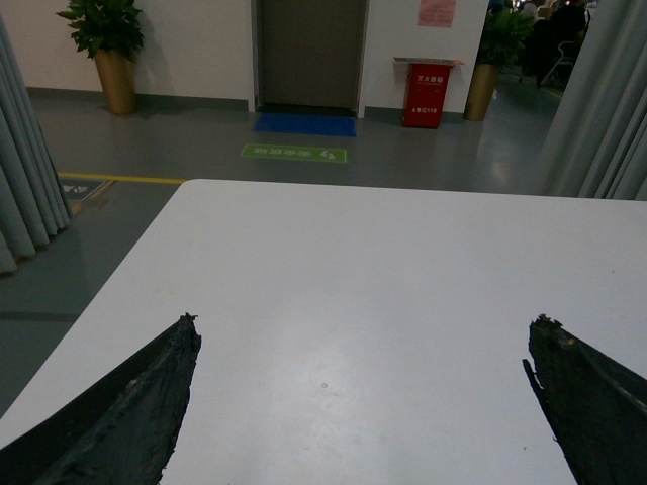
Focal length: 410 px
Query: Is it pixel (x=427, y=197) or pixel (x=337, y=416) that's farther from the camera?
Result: pixel (x=427, y=197)
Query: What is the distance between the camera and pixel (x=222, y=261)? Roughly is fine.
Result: about 51 cm
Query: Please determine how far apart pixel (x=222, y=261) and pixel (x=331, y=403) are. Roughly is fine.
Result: about 25 cm
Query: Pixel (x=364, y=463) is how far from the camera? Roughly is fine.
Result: about 28 cm
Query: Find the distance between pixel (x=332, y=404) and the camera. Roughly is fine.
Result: about 32 cm
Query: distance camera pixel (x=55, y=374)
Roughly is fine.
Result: about 34 cm
